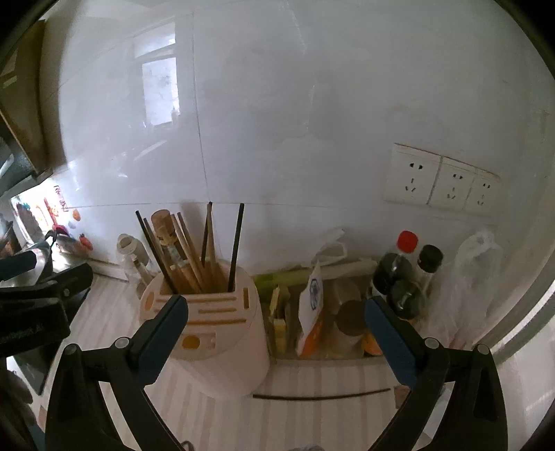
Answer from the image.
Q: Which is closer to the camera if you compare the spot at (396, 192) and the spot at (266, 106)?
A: The spot at (266, 106)
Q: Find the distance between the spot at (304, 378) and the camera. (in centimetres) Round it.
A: 30 centimetres
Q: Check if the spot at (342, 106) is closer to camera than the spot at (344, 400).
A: Yep
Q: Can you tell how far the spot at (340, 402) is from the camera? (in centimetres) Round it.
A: 26 centimetres
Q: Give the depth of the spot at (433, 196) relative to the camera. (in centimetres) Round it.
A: 26 centimetres
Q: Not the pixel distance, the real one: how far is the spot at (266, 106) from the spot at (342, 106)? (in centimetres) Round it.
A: 9 centimetres
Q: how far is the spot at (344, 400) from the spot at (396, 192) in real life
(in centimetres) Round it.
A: 34 centimetres
